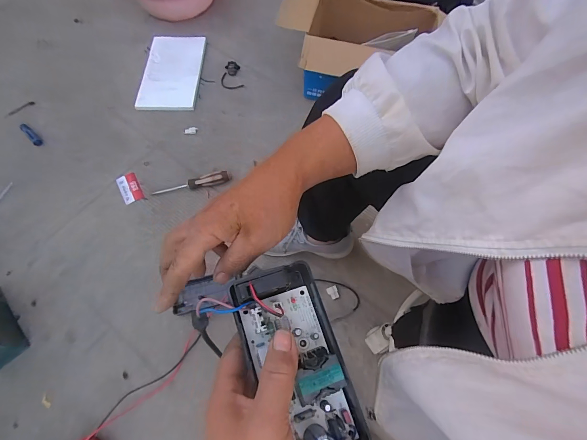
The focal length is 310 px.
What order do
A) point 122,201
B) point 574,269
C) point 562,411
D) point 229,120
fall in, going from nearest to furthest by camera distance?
point 562,411 → point 574,269 → point 122,201 → point 229,120

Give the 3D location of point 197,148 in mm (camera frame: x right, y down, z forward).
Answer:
(-275, -205, 902)

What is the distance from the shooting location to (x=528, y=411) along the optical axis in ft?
0.526

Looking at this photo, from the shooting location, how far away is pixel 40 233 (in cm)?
80.4

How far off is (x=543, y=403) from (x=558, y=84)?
176 millimetres

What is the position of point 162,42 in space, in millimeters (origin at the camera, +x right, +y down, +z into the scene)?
(-439, -593, 1055)

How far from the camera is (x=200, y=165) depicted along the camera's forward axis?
0.874 metres

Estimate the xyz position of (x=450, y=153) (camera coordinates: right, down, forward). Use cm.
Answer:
(12.6, -5.4, 25.2)

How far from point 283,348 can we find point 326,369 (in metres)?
0.039

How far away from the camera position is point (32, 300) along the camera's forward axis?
28.28 inches

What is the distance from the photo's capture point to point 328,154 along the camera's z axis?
264 millimetres

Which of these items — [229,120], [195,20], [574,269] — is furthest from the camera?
[195,20]

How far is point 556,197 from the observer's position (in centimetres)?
19.0

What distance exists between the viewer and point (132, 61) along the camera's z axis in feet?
3.523

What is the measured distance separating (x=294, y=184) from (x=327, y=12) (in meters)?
0.842

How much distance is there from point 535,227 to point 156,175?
2.796ft

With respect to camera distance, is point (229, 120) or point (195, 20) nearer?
point (229, 120)

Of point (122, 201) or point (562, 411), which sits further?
point (122, 201)

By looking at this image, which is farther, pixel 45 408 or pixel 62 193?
pixel 62 193

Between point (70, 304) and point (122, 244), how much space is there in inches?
6.66

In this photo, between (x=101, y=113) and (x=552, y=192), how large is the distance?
1.126 metres

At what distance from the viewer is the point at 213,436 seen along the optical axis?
0.200 m

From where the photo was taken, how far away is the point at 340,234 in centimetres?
67.6
